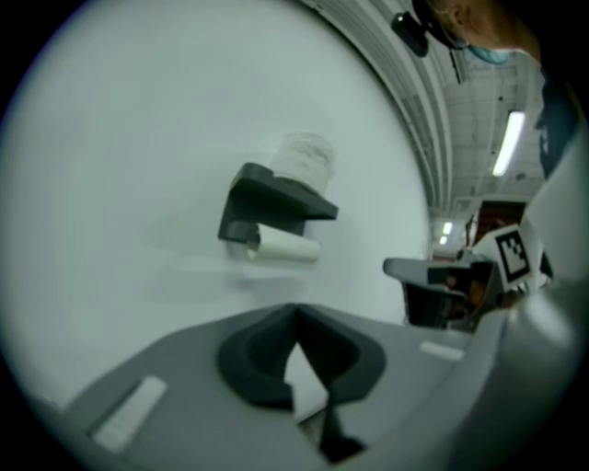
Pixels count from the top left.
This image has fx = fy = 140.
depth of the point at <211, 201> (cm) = 19.3
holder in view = true
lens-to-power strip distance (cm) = power strip not found
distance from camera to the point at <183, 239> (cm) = 17.3
